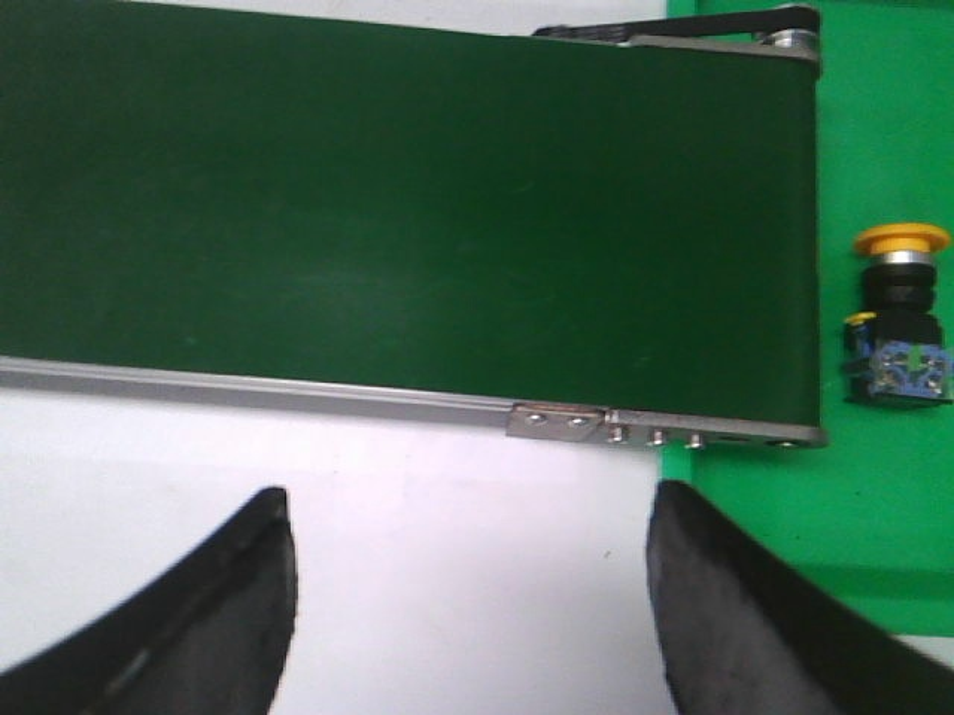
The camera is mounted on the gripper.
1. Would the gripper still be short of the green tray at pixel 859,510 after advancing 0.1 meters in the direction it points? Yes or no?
Yes
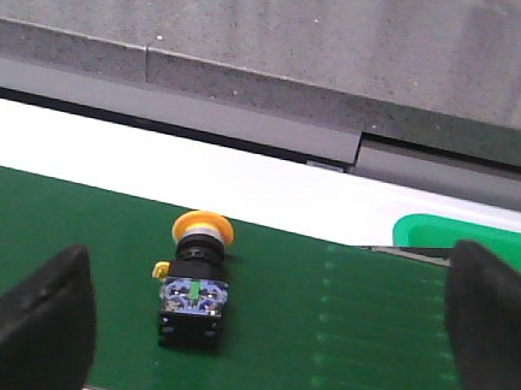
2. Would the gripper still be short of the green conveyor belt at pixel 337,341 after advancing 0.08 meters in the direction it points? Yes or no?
Yes
